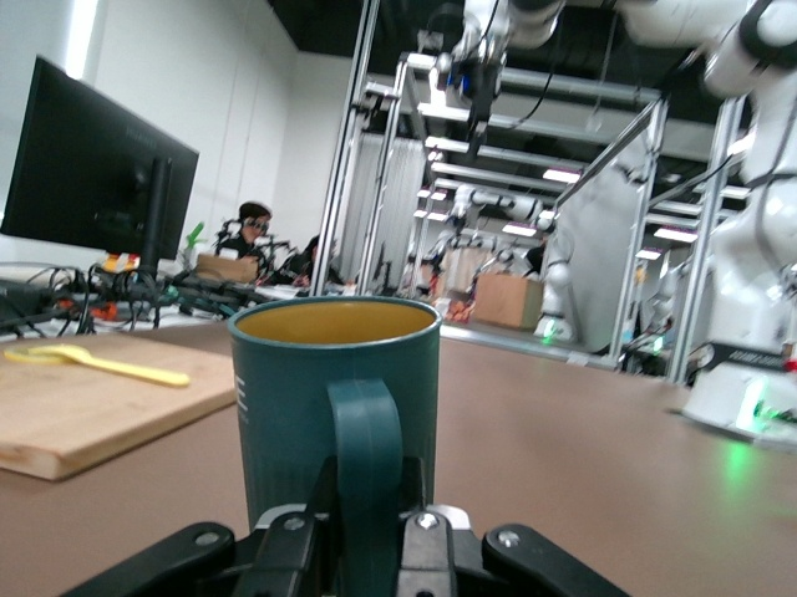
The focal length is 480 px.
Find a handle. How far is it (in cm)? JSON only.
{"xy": [364, 407], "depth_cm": 13.2}
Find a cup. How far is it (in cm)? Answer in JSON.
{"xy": [336, 372], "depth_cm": 14.1}
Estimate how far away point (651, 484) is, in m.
0.461
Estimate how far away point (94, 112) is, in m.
0.942
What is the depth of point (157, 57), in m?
3.132
